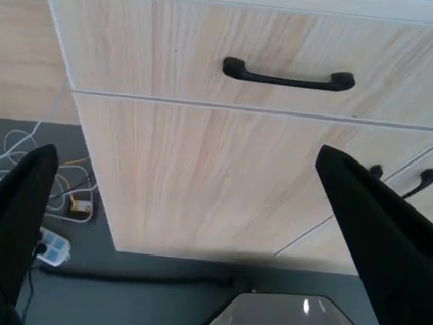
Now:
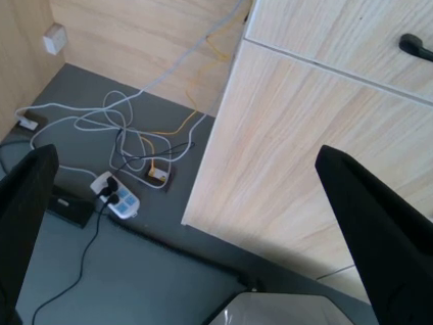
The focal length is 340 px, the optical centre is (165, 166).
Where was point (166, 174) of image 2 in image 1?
[90, 203]
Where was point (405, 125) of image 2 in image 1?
[269, 133]
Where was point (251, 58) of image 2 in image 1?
[91, 106]
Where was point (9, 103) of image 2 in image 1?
out of view
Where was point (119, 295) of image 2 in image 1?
out of view
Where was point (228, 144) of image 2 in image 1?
[117, 182]
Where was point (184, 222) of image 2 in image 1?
[118, 249]
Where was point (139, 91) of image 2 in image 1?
[40, 123]
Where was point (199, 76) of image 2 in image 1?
hidden
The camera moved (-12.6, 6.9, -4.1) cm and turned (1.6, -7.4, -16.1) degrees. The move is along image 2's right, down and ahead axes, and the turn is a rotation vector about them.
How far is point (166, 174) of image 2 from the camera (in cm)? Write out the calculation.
In image 1: (90, 203)
Lens distortion: small
Corrected for the turn = (90, 203) rotated by (-1.6, 7.4, 16.1) degrees = (126, 196)
Shift in x = 126 - 166 = -40 px
Pixels from centre = 126 - 165 = -39 px
Depth = (focal length * move right - pixels from centre * move ahead) / shift = (340 * (-12.6) - (-39) * (-4.1)) / (-40) = (-4284 - 159.9) / (-40) = -4443.9 / (-40) = 111.1 cm
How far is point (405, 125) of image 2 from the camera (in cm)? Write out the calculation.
In image 1: (269, 133)
Lens distortion: small
Corrected for the turn = (269, 133) rotated by (-1.6, 7.4, 16.1) degrees = (323, 179)
Shift in x = 323 - 405 = -82 px
Pixels from centre = 323 - 165 = 158 px
Depth = (focal length * move right - pixels from centre * move ahead) / shift = (340 * (-12.6) - 158 * (-4.1)) / (-82) = (-4284 - (-647.8)) / (-82) = -3636.2 / (-82) = 44.3 cm
